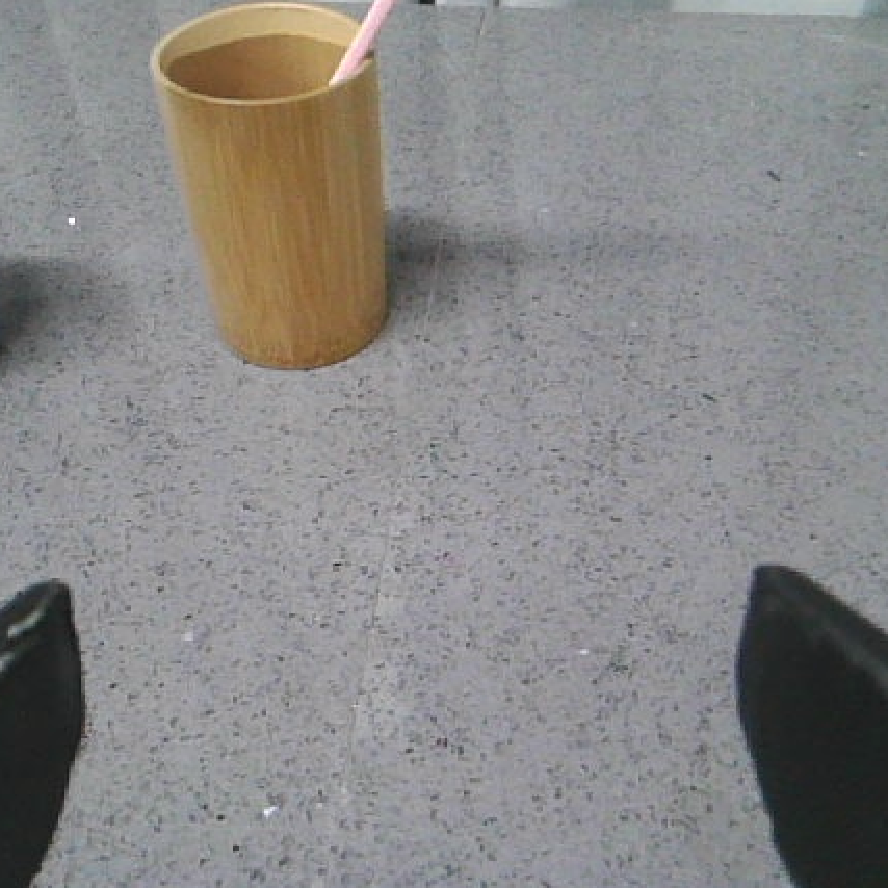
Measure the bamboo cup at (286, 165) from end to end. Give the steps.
Actual size ≈ 14.5 cm
Edge pixels: (248, 5), (333, 361)
Size in the image = sqrt((333 - 248)^2 + (361 - 5)^2) = 366 px
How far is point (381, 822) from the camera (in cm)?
30.0
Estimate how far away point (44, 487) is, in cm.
39.5
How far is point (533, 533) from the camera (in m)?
0.373
